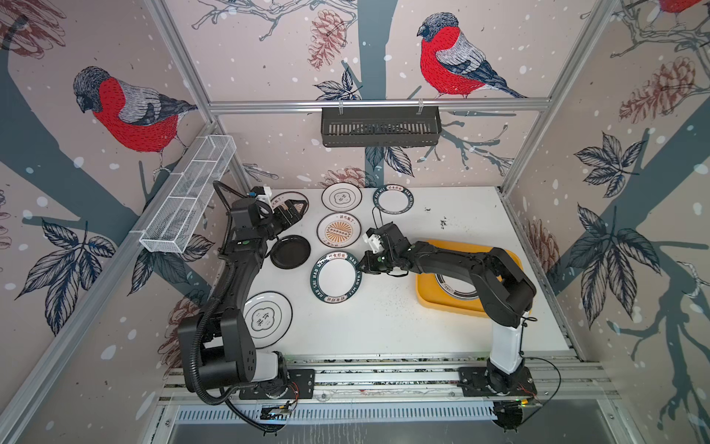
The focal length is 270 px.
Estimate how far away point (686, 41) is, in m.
0.54
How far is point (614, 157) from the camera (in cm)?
70.0
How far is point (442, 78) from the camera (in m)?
0.90
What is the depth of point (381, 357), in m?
0.81
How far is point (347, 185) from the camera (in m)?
1.23
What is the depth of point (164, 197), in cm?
71.6
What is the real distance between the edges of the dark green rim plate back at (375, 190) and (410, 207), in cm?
17.7
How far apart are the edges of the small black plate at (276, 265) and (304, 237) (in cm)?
14.7
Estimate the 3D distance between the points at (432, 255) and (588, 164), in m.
0.56
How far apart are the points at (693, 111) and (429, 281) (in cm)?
71.0
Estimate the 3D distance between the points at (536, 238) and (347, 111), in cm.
87.0
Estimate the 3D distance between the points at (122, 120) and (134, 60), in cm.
16.9
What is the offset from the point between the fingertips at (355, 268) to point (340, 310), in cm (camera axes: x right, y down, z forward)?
-5.1, 13.0, -2.5
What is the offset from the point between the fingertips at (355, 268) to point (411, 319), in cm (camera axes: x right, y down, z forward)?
17.9, 15.4, -4.2
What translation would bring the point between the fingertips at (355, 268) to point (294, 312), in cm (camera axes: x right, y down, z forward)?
-19.8, 13.7, -2.5
